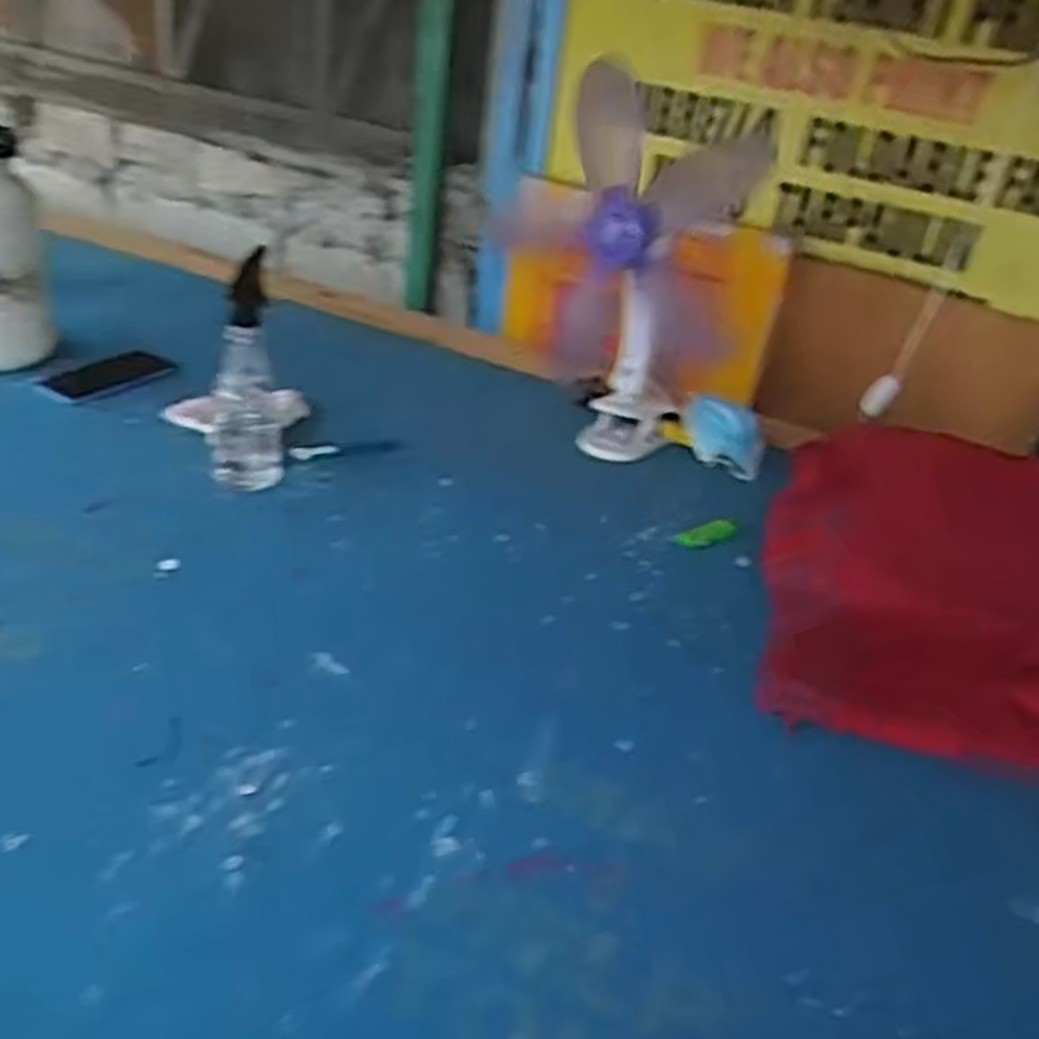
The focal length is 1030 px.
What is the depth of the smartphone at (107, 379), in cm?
130.8
